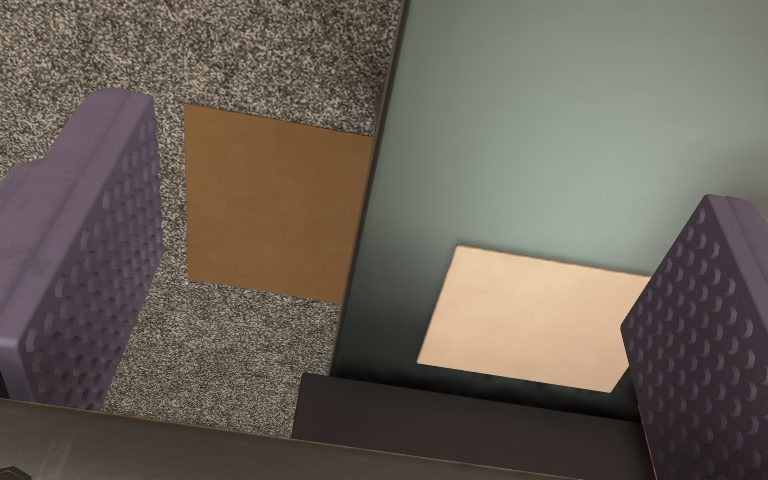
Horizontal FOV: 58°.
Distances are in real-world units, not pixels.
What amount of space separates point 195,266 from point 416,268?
126.2cm

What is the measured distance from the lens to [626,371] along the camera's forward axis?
2.471 feet

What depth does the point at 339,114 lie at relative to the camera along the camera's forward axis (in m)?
1.482

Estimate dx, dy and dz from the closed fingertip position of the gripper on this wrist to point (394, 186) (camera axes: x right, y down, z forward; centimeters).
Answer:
(0.3, -4.3, 46.7)

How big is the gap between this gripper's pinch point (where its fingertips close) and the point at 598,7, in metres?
0.409

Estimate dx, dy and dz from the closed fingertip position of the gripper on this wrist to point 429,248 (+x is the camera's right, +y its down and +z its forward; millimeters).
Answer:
(36, 11, 514)

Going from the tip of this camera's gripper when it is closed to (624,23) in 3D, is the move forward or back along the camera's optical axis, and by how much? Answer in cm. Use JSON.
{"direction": "forward", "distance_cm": 35.7}

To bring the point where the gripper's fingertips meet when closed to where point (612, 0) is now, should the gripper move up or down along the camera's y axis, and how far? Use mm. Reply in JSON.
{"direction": "up", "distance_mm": 161}

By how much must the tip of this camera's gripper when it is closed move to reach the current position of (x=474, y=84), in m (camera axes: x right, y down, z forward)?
(0.062, -0.114, 0.396)

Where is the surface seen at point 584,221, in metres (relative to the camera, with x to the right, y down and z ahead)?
(0.176, -0.016, 0.613)

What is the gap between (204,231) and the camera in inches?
67.98

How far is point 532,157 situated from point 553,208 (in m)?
0.059

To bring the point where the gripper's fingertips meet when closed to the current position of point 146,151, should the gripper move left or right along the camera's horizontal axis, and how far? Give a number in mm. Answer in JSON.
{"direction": "left", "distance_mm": 44}

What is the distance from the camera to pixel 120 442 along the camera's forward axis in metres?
0.063

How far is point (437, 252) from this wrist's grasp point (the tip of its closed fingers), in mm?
519

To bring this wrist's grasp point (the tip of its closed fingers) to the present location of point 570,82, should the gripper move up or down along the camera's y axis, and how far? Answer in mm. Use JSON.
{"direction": "up", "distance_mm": 115}

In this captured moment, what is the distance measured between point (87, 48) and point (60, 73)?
95mm

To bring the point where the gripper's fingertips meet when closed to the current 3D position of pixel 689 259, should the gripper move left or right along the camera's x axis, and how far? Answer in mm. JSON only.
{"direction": "right", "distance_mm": 48}

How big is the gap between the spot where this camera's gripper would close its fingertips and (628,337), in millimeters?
51

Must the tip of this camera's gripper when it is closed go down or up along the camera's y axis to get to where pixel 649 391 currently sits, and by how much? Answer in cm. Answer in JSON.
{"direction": "down", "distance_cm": 3.1}
